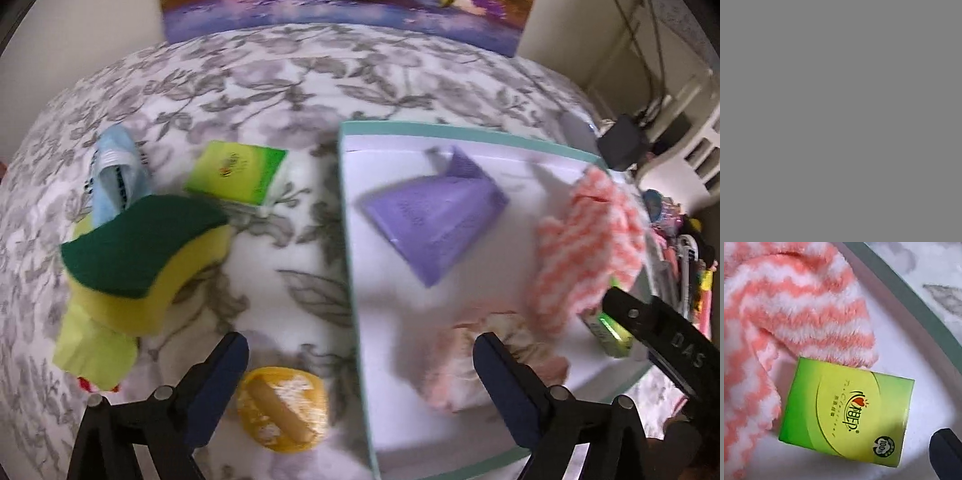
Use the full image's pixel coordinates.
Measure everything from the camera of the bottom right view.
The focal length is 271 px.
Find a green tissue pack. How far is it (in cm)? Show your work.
Location: (845, 412)
Edges: (786, 398), (907, 425)
Size in the image = √((907 - 786)² + (425 - 398)²) = 124 px
True size ≈ 6.3 cm
Distance = focal length × true size / size in the image = 271 × 6.3 / 124 = 13.8 cm
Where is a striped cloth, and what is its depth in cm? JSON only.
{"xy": [784, 304], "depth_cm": 13.9}
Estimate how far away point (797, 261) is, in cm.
14.4
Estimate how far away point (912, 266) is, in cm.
19.2
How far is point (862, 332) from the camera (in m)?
0.143
